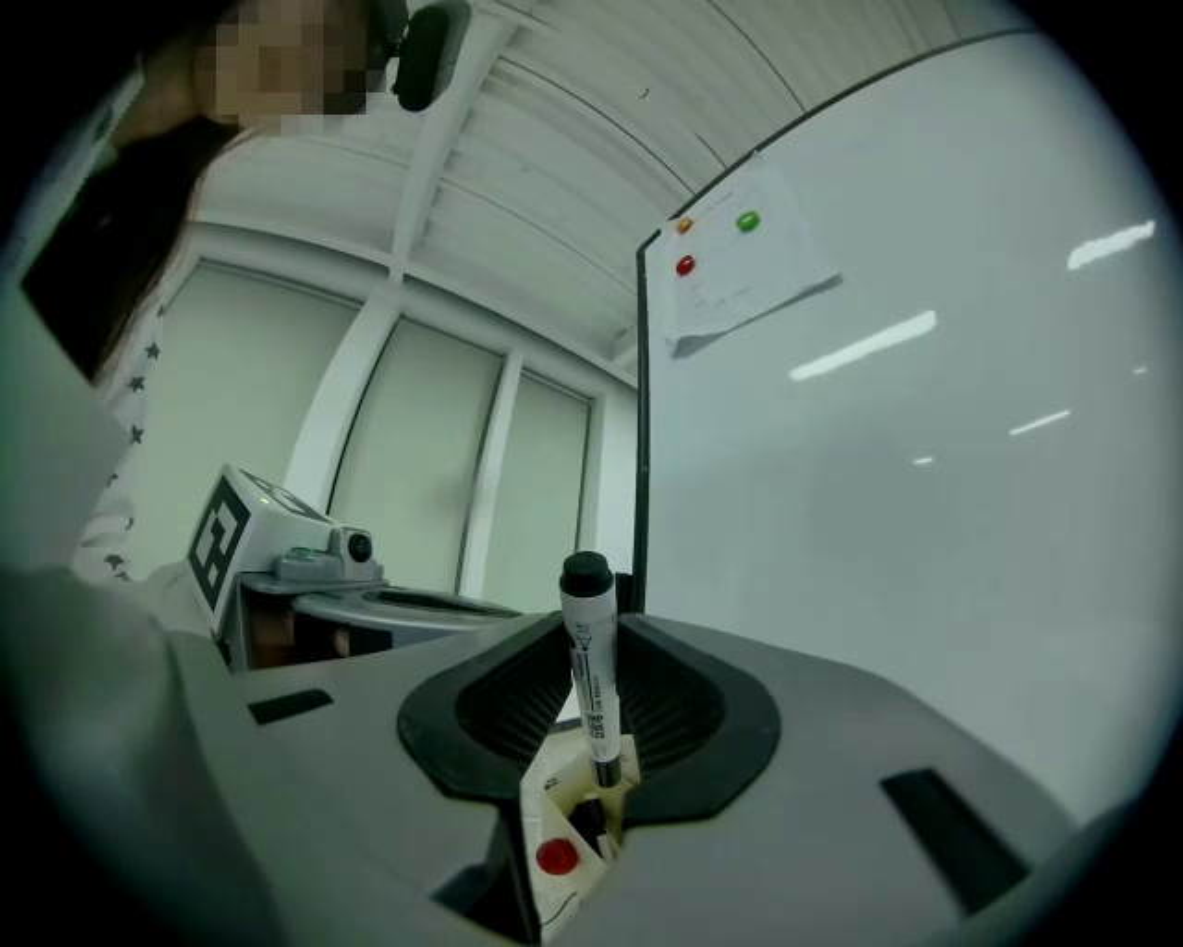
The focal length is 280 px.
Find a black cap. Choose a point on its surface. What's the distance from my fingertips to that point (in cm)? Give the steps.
Where the fingertips would meet: at (576, 602), depth ≈ 10.7 cm
Black cap: at (585, 578), depth ≈ 8.3 cm
Forward = object depth - fingertip depth = 8.3 - 10.7 = -2.4 cm
Right of the fingertips ≈ 0.4 cm
Down from the fingertips ≈ -2.0 cm
Distance = √(forward² + right² + down²) = √((-2.4)² + 0.4² + (-2.0)²) = 3.1 cm
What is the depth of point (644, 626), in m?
0.089
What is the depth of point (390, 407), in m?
1.361
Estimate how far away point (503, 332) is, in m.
1.696
